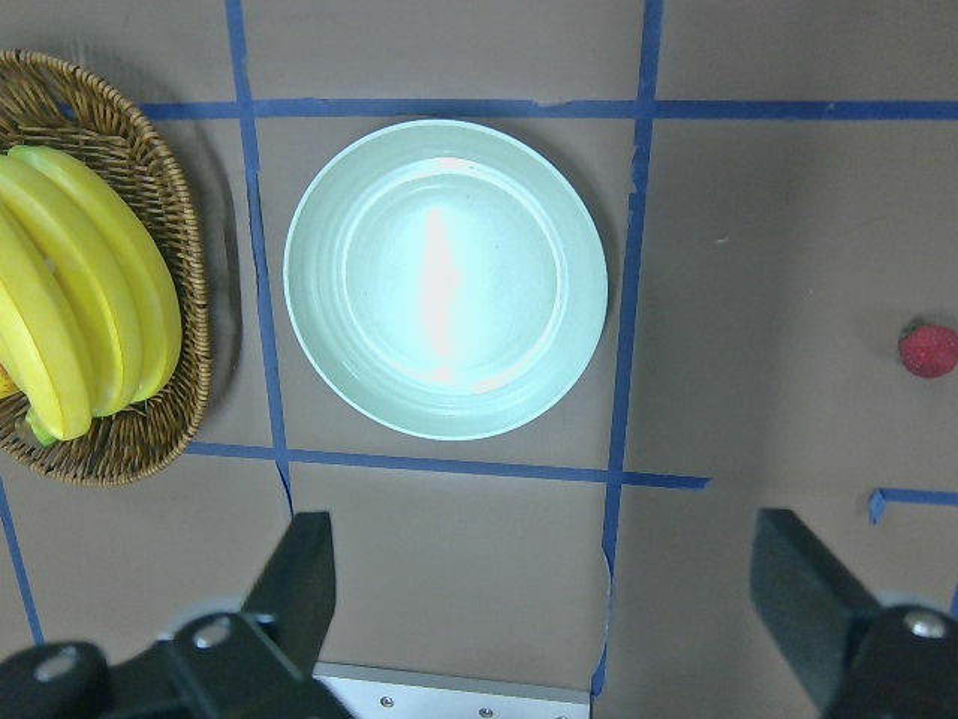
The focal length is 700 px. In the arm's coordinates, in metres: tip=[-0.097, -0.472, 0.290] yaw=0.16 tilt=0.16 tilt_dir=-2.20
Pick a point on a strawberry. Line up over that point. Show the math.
Strawberry: pixel (925, 345)
Going straight down, the gripper lands at: (571, 277)
Error right in the picture ≈ 0.202 m
Error up in the picture ≈ -0.037 m
Picture right, in the arm's axes = (cos(yaw), sin(yaw)) = (cos(0.16), sin(0.16)) = (0.987, 0.159)
Picture up, in the arm's axes = (-sin(yaw), cos(yaw)) = (-0.159, 0.987)
Move = error right × picture right + error up × picture up = 0.202 × (0.987, 0.159) + (-0.037) × (-0.159, 0.987) = (0.205, -0.004) m
Goal = tip + move = (-0.097, -0.472) + (0.205, -0.004) = (0.108, -0.476) m
Length of the move = √(0.205² + (-0.004)²) = 0.205 m
Already lined up (within 0.02 m)? 0.205 ≥ 0.02, so no
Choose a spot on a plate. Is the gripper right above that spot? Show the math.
Plate: pixel (446, 280)
Going straight down, the gripper lands at: (571, 277)
Error right in the picture ≈ -0.077 m
Error up in the picture ≈ -0.004 m
Picture right, in the arm's axes = (cos(yaw), sin(yaw)) = (cos(0.16), sin(0.16)) = (0.987, 0.159)
Picture up, in the arm's axes = (-sin(yaw), cos(yaw)) = (-0.159, 0.987)
Move = error right × picture right + error up × picture up = -0.077 × (0.987, 0.159) + (-0.004) × (-0.159, 0.987) = (-0.075, -0.016) m
Goal = tip + move = (-0.097, -0.472) + (-0.075, -0.016) = (-0.172, -0.488) m
Length of the move = √((-0.075)² + (-0.016)²) = 0.077 m
Lined up (within 0.02 m)? 0.077 ≥ 0.02, so no
